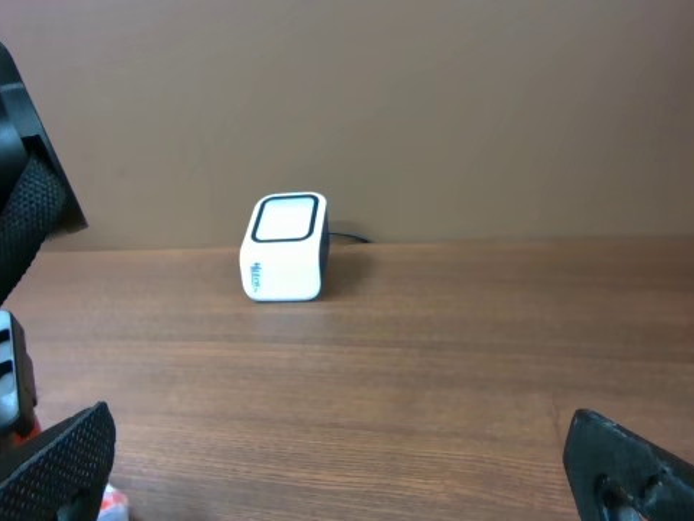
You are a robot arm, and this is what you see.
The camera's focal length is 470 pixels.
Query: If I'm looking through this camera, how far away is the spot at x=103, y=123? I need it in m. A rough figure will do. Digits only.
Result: 0.63
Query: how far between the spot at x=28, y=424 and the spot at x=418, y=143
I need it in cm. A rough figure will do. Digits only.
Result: 49
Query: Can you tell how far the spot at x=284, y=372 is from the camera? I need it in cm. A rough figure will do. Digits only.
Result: 41
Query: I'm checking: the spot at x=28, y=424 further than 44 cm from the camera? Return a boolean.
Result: False
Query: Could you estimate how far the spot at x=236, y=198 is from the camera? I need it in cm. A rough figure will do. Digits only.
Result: 65
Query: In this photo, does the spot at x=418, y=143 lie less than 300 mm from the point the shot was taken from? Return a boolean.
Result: False
